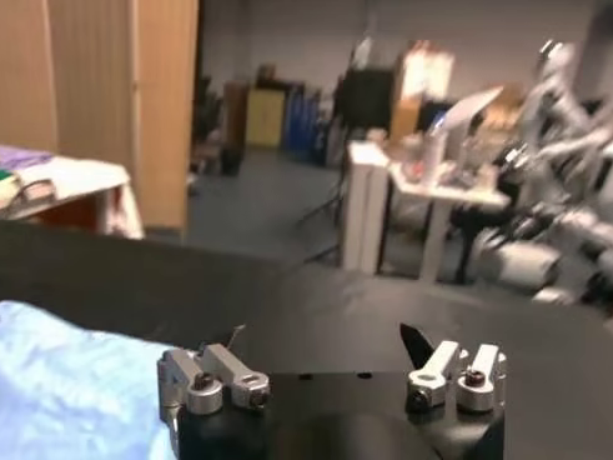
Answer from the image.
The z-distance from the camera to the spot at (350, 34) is 7.0 metres.
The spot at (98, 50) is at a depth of 2.1 metres.
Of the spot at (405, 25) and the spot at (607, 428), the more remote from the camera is the spot at (405, 25).
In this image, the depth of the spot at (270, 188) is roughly 4.8 metres.
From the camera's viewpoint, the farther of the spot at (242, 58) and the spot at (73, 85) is the spot at (242, 58).
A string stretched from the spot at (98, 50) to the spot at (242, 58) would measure 5.7 metres.
